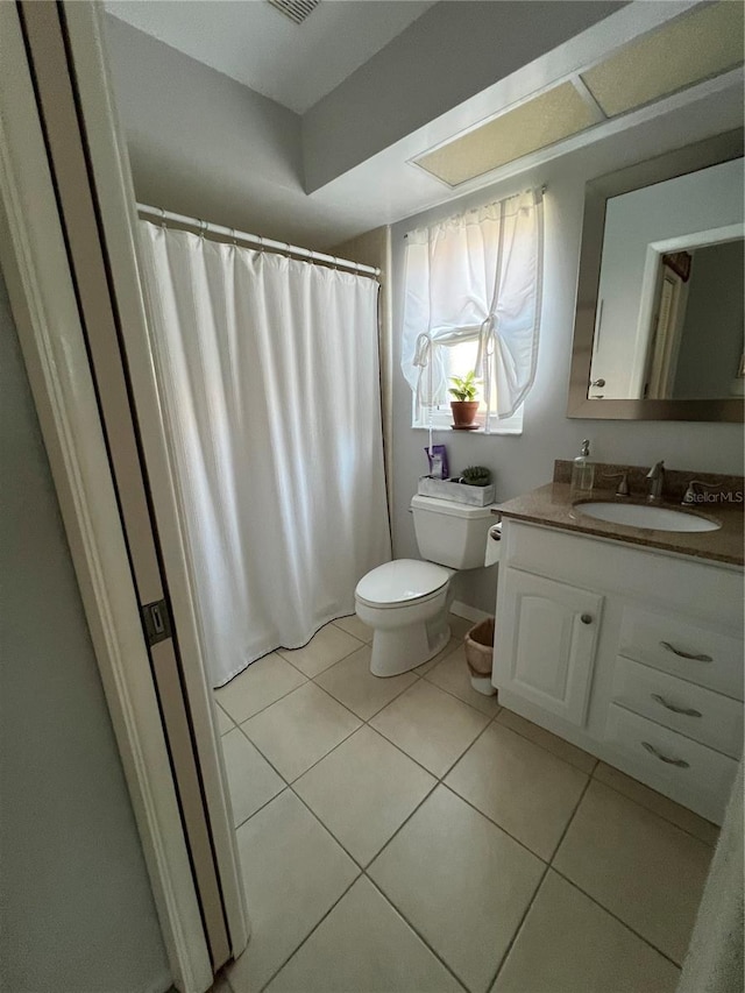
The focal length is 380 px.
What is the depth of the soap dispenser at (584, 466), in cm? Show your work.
Edges: (586, 438), (581, 492)
Actual size ≈ 21.9 cm
Size in pixels = sqrt((586 - 581)^2 + (492 - 438)^2) = 54 px
Distance = focal length * actual size / size in pixels = 380 * 21.9 / 54 = 154.1 cm
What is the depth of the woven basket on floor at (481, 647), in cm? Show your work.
Edges: (486, 618), (483, 677)
Actual size ≈ 25.4 cm
Size in pixels = sqrt((486 - 483)^2 + (677 - 618)^2) = 59 px
Distance = focal length * actual size / size in pixels = 380 * 25.4 / 59 = 163.6 cm
